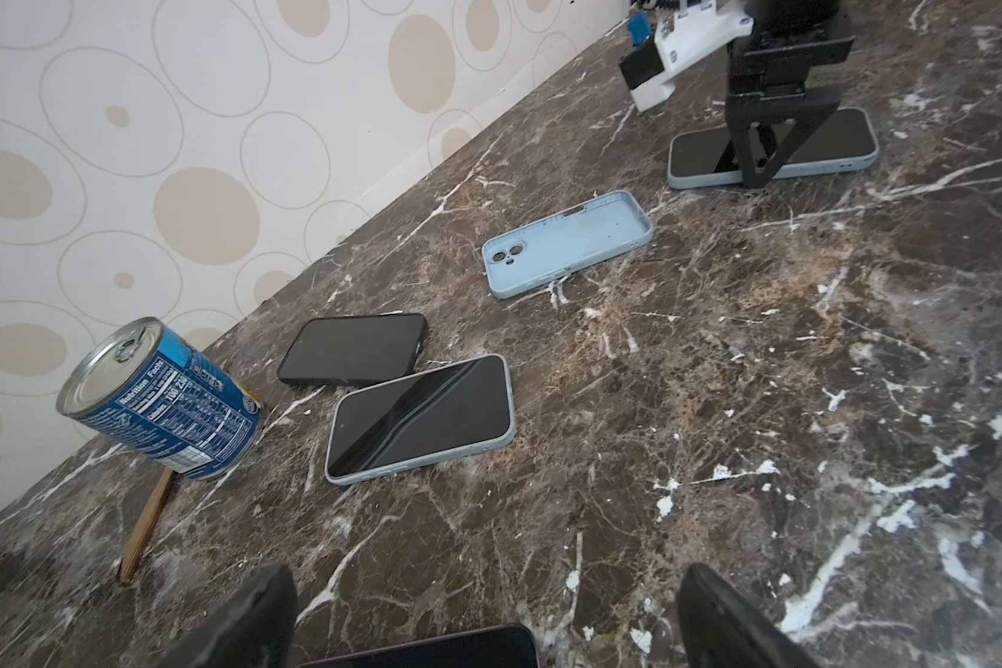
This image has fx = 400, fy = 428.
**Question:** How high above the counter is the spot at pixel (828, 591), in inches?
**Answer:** 0.0 inches.

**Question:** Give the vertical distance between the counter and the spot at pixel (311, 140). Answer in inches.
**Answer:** 3.9 inches.

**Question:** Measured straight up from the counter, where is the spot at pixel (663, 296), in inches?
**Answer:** 0.0 inches.

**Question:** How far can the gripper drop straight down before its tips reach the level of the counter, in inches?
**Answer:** 5.6 inches.

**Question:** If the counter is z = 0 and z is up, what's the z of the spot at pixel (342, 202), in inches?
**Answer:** 0.8 inches.

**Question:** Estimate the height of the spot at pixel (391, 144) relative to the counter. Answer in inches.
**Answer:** 1.6 inches.

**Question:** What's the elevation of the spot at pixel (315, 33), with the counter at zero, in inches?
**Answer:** 7.0 inches.

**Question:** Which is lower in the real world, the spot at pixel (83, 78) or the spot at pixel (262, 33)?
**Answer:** The spot at pixel (262, 33).

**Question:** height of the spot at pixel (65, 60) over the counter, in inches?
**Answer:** 9.9 inches.

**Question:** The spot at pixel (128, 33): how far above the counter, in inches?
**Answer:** 9.8 inches.

